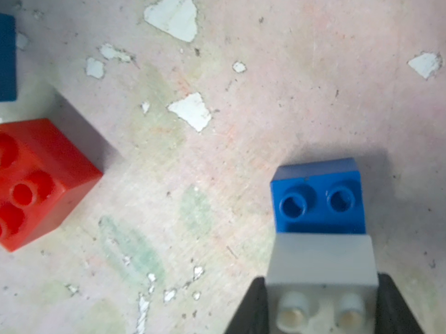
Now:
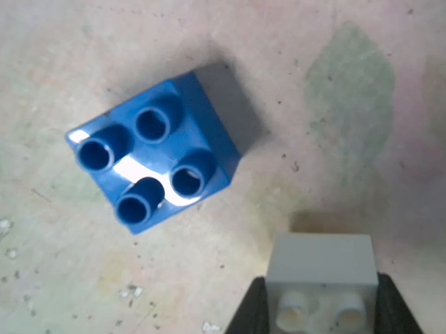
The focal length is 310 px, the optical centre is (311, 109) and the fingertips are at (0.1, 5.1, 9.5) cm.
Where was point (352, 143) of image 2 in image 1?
out of view
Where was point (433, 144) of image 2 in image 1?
out of view
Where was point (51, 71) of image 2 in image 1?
[266, 161]
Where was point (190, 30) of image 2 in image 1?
[373, 146]
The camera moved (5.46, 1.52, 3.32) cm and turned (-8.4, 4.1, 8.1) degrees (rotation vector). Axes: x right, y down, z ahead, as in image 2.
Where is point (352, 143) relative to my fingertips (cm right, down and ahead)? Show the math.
Match in image 1: out of view, so can't triangulate
Depth by eye ~ 10.9 cm
Right of the camera = (x - centre x) * depth / focal length = (352 - 311) * 10.9 / 310 = 1.4 cm
Down from the camera = (y - centre y) * depth / focal length = (143 - 109) * 10.9 / 310 = 1.2 cm
Offset = (right, down, depth) - fingertips = (1.4, 1.2, 10.9) - (0.1, 5.1, 9.5) = (1.3, -3.9, 1.4) cm
Between the fingers? no
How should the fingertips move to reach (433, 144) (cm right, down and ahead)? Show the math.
Match in image 1: out of view, so can't triangulate
Depth by eye ~ 11.2 cm
Right of the camera = (x - centre x) * depth / focal length = (433 - 311) * 11.2 / 310 = 4.4 cm
Down from the camera = (y - centre y) * depth / focal length = (144 - 109) * 11.2 / 310 = 1.3 cm
Offset = (right, down, depth) - fingertips = (4.4, 1.3, 11.2) - (0.1, 5.1, 9.5) = (4.3, -3.8, 1.7) cm
Between the fingers? no
